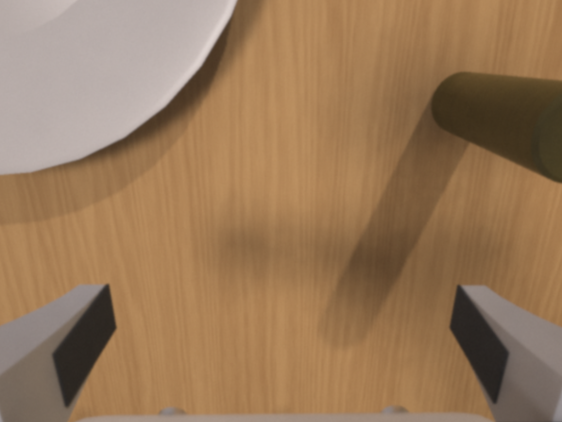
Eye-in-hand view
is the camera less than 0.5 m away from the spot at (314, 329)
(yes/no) yes
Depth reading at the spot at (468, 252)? about 0.20 m
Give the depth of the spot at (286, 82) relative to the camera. about 0.17 m
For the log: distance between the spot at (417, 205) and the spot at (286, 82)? about 0.08 m
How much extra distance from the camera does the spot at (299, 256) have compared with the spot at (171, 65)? about 0.05 m
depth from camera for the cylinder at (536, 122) about 0.10 m
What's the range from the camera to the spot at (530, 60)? about 0.17 m
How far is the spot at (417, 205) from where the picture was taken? about 0.19 m
